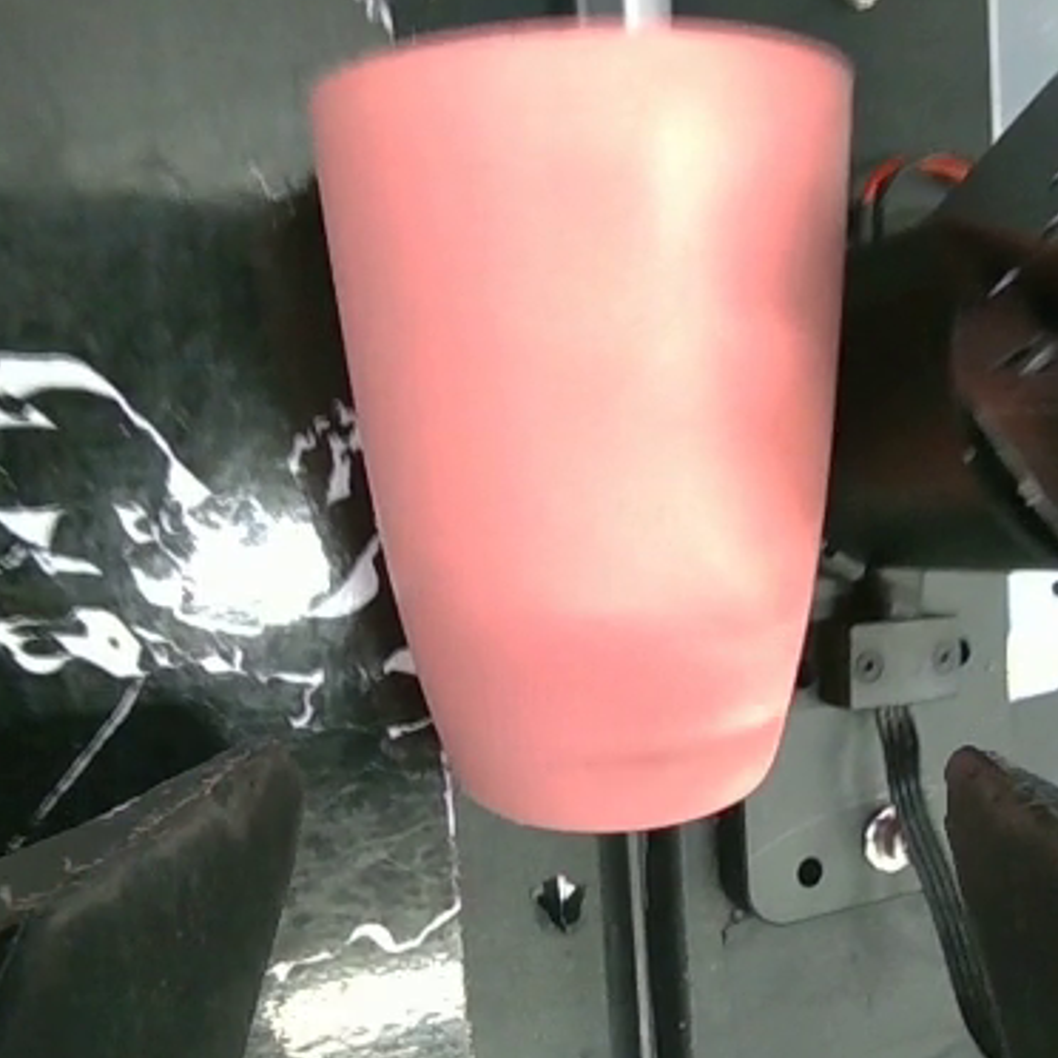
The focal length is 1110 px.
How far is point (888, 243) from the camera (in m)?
0.186
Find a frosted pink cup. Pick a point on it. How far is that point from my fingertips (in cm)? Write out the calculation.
Where the fingertips would meet: pixel (627, 769), depth ≈ 14.9 cm
Frosted pink cup: pixel (590, 217), depth ≈ 13.3 cm
Forward = object depth - fingertip depth = 13.3 - 14.9 = -1.6 cm
Right of the fingertips ≈ -0.4 cm
Down from the fingertips ≈ -6.8 cm
Straight-line distance = sqrt(forward^2 + right^2 + down^2) = sqrt((-1.6)^2 + (-0.4)^2 + (-6.8)^2) = 7.0 cm
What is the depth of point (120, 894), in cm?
9.6
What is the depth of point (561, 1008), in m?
0.212
